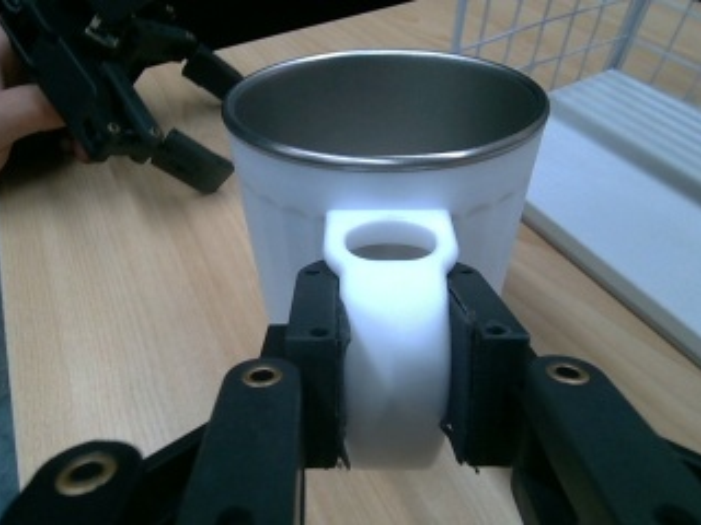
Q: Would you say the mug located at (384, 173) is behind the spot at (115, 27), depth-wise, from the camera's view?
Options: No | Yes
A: No
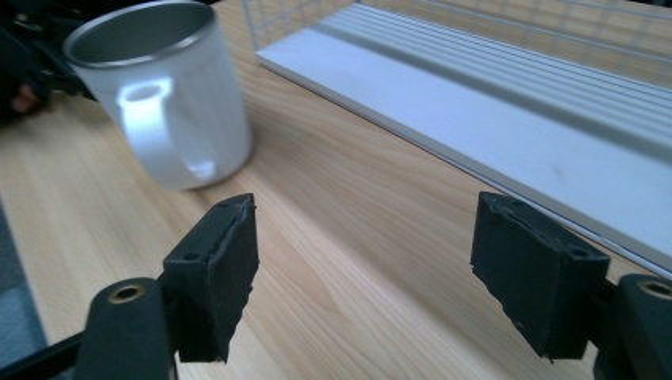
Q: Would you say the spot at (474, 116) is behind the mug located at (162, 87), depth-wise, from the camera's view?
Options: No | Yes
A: Yes
